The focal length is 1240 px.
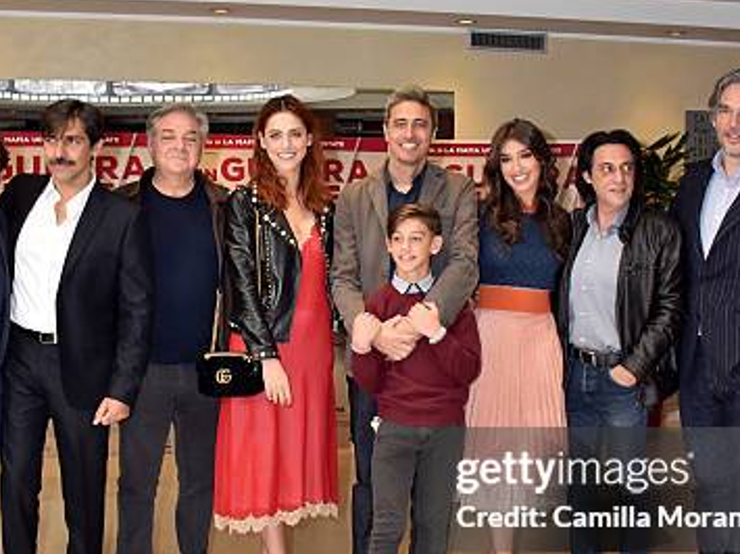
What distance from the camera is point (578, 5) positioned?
7311 mm

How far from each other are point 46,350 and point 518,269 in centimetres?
150

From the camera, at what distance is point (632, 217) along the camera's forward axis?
400 cm

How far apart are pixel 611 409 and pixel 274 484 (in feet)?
3.66

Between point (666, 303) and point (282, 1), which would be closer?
point (666, 303)

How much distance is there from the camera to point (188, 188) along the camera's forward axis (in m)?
3.97

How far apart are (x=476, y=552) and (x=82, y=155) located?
2.28m

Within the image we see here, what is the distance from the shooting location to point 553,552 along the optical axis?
499 cm

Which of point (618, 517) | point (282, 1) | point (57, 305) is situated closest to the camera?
point (57, 305)

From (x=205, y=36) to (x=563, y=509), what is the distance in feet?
13.0

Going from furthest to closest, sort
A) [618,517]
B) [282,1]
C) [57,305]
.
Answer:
[282,1]
[618,517]
[57,305]

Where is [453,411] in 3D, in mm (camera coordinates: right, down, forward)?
(250, 404, 3708)

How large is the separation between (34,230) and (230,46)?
3.75 metres

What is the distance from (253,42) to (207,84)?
0.37m

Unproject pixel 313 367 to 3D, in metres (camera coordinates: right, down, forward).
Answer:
(-0.18, 0.29, 3.91)

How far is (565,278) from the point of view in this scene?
4039 millimetres

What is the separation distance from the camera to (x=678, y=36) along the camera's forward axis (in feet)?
26.2

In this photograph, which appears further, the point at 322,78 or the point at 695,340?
the point at 322,78

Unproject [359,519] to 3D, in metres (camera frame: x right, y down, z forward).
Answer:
(-0.03, 0.80, 4.06)

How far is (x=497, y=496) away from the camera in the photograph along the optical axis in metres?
4.02

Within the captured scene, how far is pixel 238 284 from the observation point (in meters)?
3.81

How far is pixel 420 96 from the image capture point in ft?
12.7

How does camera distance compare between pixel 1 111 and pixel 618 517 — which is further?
pixel 1 111
